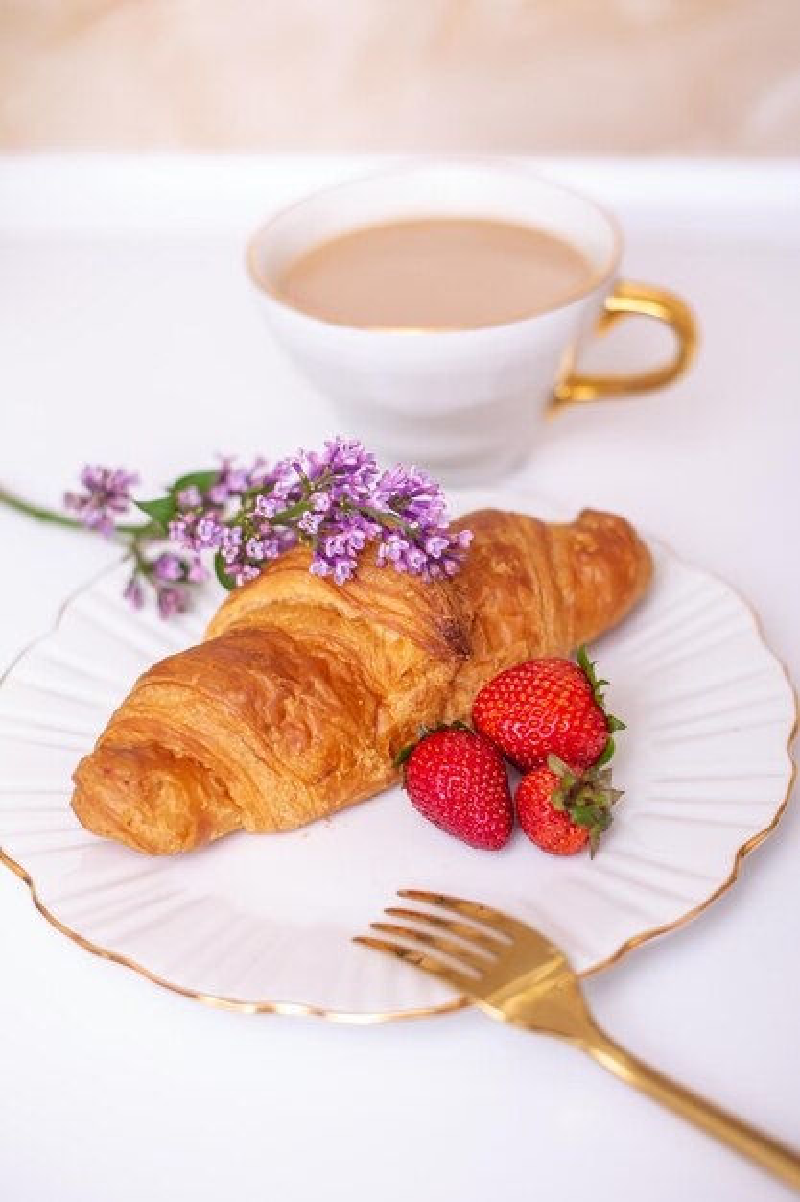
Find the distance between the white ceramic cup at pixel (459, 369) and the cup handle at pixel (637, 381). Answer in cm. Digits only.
7.8

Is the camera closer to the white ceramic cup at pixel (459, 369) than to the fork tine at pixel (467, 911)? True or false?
false

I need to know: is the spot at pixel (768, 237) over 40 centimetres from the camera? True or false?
true

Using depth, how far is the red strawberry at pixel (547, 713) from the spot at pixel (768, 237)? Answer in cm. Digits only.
36.8

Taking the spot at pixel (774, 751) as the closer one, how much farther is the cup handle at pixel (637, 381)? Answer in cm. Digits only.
14.0

